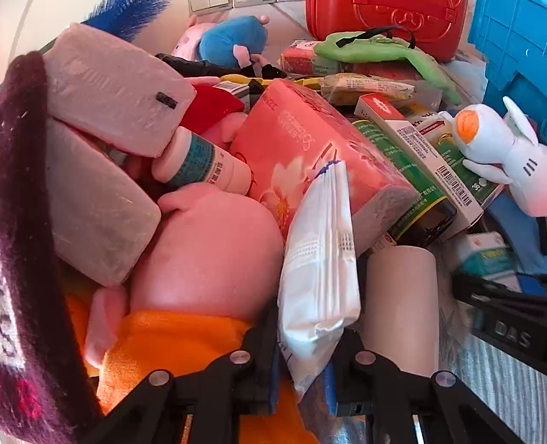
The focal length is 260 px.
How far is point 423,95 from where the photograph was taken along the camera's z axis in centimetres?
22.2

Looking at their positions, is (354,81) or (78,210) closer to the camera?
(78,210)

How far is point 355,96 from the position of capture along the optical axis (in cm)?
20.0

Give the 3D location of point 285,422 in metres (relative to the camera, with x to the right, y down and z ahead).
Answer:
(0.002, 0.073, 0.076)

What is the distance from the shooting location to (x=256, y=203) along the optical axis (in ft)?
0.44

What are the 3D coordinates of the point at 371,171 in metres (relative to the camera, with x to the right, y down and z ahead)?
(0.043, -0.023, 0.111)

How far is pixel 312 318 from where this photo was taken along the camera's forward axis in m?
0.07

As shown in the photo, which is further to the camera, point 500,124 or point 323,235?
point 500,124

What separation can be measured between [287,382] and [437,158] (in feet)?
0.59

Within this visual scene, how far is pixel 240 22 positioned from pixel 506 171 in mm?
378

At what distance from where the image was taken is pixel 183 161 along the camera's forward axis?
133 mm

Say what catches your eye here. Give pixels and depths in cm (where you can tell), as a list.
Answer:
- white tissue pack (321, 259): 8.0 cm
- pink tissue brick (313, 156): 12.9 cm
- red case (386, 1)
- paper roll (399, 302): 12.2 cm

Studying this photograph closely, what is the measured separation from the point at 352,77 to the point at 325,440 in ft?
0.90

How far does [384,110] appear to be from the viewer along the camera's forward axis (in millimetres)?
188

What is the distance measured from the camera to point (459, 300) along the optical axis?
153 millimetres

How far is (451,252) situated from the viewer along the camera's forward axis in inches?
6.27

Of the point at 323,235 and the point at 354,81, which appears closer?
the point at 323,235

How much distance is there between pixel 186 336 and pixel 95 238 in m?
0.06
